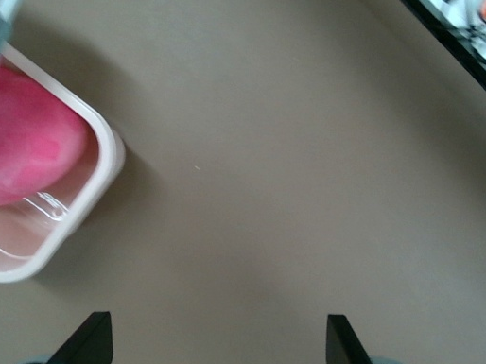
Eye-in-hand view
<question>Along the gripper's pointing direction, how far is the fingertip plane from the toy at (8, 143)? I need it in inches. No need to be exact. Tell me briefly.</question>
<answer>Something like 11 inches.</answer>
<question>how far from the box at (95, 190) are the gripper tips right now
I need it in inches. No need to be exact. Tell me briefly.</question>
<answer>My estimate: 12 inches.</answer>
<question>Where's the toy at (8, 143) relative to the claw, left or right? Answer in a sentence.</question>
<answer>It's left for the toy at (8, 143).</answer>
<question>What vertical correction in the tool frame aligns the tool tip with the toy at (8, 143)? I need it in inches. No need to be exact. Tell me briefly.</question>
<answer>3 inches up relative to the gripper axis.</answer>
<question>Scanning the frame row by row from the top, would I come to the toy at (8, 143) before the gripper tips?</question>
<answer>Yes.</answer>
